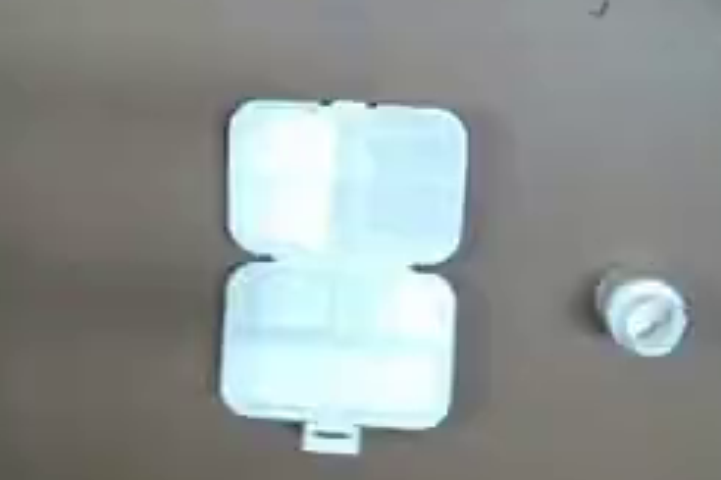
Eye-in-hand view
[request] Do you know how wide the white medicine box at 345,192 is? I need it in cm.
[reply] 10.2
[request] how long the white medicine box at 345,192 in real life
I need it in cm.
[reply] 16.3
